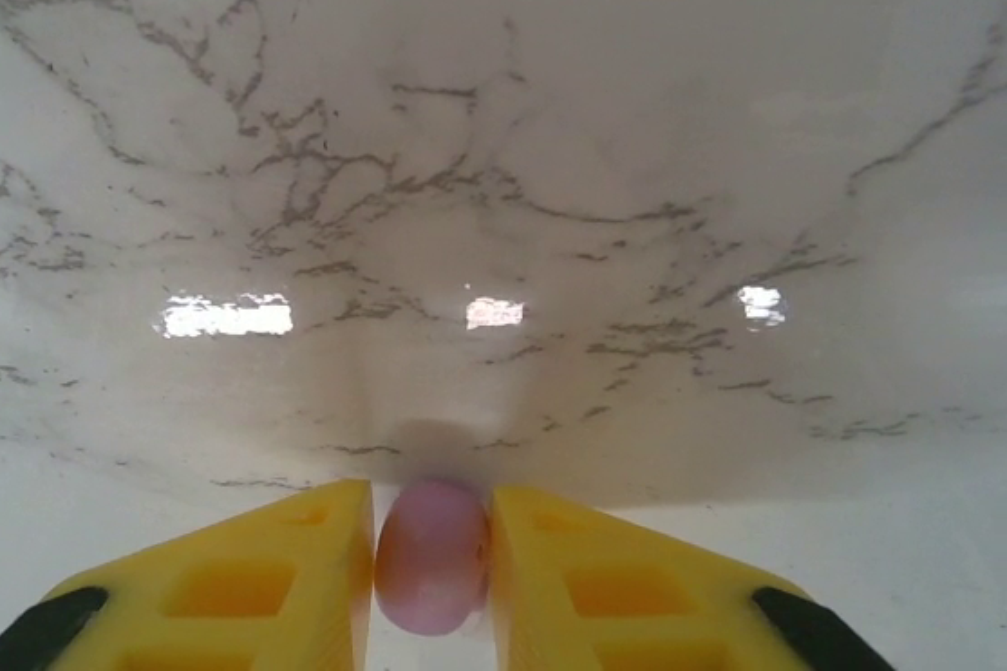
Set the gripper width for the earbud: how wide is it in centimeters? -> Roughly 1.4 centimetres
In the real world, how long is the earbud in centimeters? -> Roughly 1.9 centimetres
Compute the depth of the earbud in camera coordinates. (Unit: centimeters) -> Roughly 8.7 centimetres
